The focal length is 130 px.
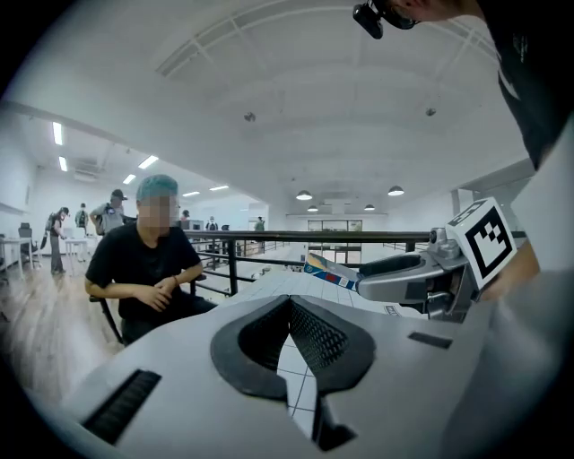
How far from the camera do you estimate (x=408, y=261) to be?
0.158 meters

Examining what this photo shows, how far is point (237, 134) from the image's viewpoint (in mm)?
2861

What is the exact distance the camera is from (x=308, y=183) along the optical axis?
18.789 feet

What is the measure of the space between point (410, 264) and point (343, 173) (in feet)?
18.100

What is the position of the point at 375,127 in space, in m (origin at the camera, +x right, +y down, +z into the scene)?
(2.217, -2.550, 2.588)

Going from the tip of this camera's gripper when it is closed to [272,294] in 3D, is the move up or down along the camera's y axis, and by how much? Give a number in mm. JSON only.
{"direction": "down", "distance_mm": 220}

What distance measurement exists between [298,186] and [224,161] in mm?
3830

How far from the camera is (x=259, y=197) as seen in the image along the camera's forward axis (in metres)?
4.648

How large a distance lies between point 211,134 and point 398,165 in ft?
18.841

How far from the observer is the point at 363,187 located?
224.13 inches

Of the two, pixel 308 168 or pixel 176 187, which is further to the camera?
pixel 308 168

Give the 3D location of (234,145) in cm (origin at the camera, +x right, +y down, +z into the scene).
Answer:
(-130.1, -205.1, 291.7)

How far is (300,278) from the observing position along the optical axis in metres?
0.731

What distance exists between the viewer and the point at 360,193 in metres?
5.854

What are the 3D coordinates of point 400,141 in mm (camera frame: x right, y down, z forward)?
(3196, -2478, 2762)

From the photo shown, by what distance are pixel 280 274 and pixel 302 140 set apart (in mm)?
3757

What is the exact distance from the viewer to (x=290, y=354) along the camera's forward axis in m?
0.227

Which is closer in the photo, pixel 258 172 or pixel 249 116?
pixel 249 116

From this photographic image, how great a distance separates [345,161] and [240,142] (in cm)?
337.2

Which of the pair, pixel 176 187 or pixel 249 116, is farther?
pixel 249 116

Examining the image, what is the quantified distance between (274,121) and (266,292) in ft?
11.579

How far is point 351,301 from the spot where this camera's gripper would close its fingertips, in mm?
466

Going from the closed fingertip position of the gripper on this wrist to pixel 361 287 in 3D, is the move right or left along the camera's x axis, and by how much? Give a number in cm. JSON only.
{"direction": "right", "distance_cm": 8.4}

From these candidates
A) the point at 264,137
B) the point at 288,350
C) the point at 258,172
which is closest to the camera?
the point at 288,350

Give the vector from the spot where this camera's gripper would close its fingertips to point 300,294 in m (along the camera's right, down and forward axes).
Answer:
(0.045, 0.221, 0.419)

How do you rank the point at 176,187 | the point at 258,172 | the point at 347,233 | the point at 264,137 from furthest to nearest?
the point at 258,172, the point at 264,137, the point at 347,233, the point at 176,187

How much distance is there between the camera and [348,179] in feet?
17.066
